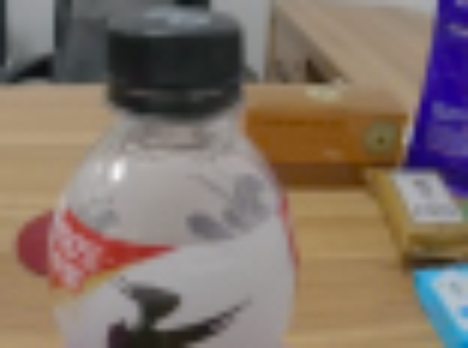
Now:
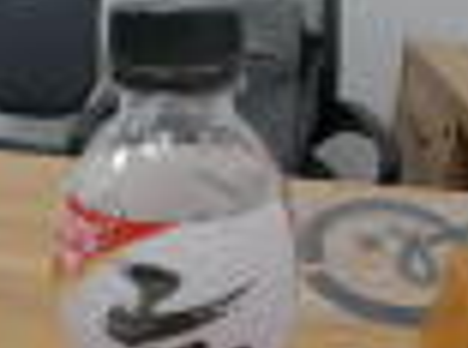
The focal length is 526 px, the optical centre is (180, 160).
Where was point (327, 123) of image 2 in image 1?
hidden
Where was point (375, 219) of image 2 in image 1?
hidden
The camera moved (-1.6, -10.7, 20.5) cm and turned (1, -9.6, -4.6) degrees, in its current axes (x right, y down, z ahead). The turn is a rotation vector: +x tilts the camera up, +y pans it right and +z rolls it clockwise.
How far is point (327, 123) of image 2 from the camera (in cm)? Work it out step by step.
Same point in image 1: hidden, so can't triangulate
Estimated depth ≈ 112.9 cm
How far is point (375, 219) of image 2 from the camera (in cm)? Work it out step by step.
Same point in image 1: hidden, so can't triangulate
Estimated depth ≈ 44.1 cm
